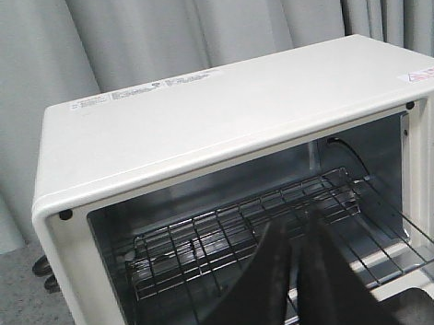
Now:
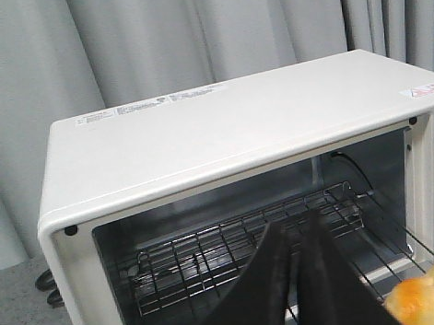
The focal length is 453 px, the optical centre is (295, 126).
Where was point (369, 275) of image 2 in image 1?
[365, 260]
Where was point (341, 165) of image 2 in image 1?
[338, 150]
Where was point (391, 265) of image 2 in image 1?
[387, 250]
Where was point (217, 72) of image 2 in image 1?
[213, 57]
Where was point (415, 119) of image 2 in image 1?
[412, 104]
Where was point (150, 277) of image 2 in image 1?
[147, 262]
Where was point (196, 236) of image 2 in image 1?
[193, 221]
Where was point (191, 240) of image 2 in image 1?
[187, 226]
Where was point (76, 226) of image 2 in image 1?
[70, 211]
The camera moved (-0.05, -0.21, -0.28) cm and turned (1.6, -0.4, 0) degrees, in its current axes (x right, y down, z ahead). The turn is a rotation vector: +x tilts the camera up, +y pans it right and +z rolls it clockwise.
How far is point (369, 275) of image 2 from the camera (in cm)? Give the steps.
In image 1: (365, 260)
Lens distortion: small
Without the rotation = (365, 260) rotated by (-1.6, 0.4, 0) degrees = (369, 274)
Disparity in y = 274 - 275 = -1 px, too small to triangulate
Depth: about 42.8 cm
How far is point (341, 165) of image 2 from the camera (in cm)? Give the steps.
In image 1: (338, 150)
Lens distortion: small
Without the rotation = (338, 150) rotated by (-1.6, 0.4, 0) degrees = (341, 163)
Disparity in y = 163 - 165 = -2 px, too small to triangulate
Depth: about 52.8 cm
